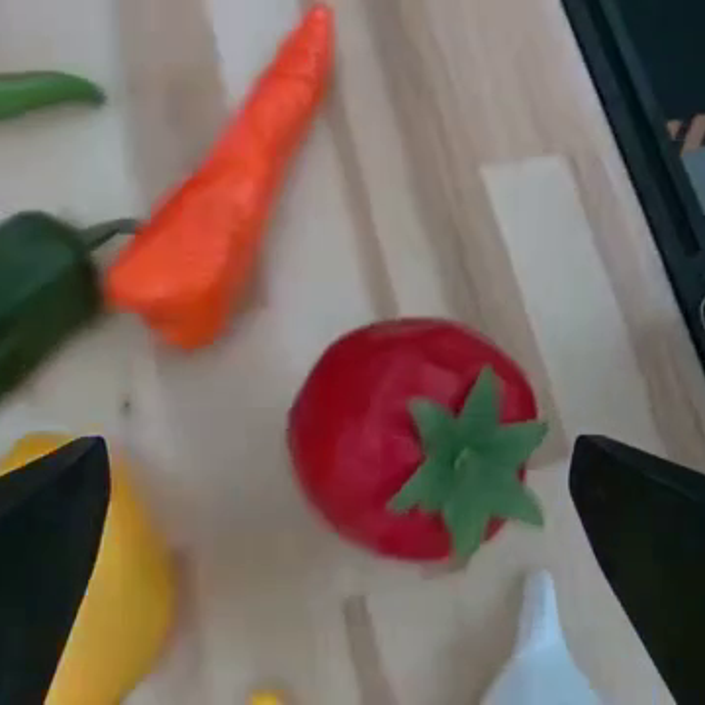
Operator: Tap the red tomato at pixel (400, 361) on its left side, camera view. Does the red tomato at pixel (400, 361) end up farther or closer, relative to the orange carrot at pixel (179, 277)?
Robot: farther
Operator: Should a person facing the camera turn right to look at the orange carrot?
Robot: yes
